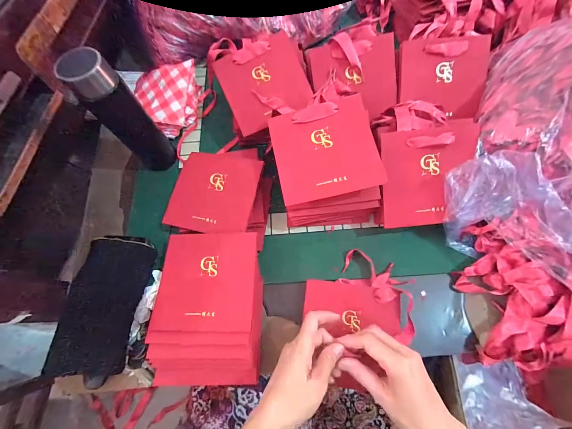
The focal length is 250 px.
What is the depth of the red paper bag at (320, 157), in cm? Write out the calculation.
Edges: (276, 165), (374, 140)
Real size ≈ 14.5 cm
Size in the image = √((374 − 276)² + (165 − 140)²) = 101 px
Depth = focal length × real size ÷ size in the image = 250 × 14.5 ÷ 101 = 35.9 cm
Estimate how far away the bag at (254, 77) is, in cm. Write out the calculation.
Edges: (221, 40), (261, 131)
Real size ≈ 17.1 cm
Size in the image = √((261 − 221)² + (131 − 40)²) = 99 px
Depth = focal length × real size ÷ size in the image = 250 × 17.1 ÷ 99 = 43.2 cm
